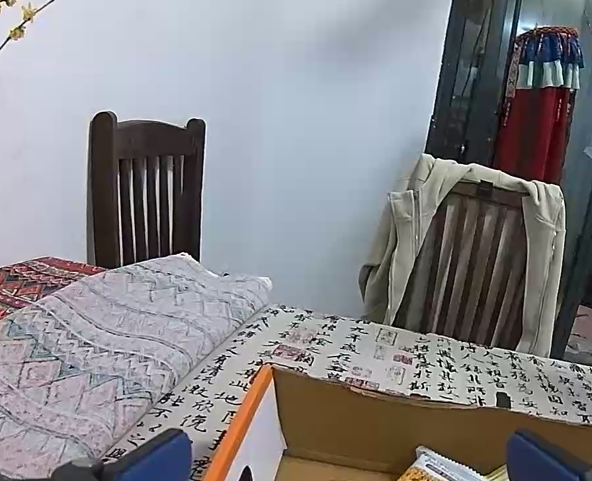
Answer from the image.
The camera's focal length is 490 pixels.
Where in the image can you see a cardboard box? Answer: [424, 425]
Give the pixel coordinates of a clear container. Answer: I can't spot any clear container.
